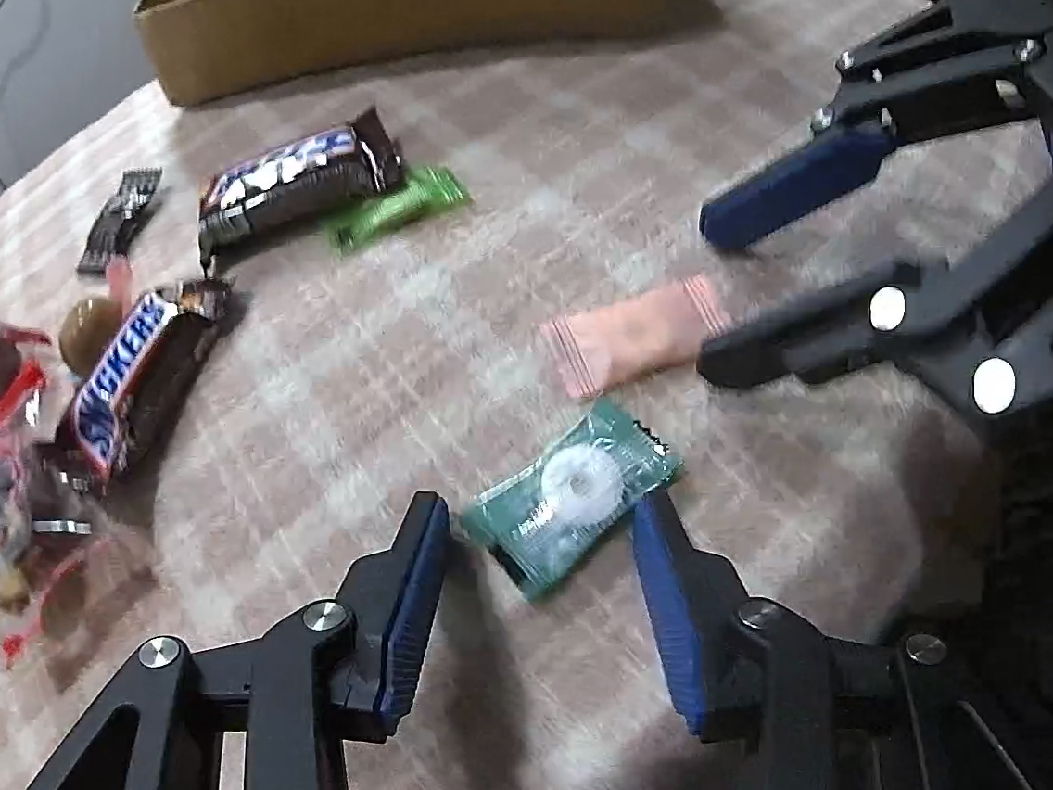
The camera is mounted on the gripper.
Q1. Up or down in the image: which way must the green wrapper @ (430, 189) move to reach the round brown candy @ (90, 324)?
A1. Down.

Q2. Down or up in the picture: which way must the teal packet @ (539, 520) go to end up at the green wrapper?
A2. Up.

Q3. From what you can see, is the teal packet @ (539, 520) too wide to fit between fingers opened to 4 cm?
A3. Nope.

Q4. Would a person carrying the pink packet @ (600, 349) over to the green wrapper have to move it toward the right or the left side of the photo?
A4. Left.

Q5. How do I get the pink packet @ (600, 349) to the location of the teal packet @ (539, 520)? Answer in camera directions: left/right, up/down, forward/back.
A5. 1.5 cm left, 3.8 cm down, 2.2 cm back.

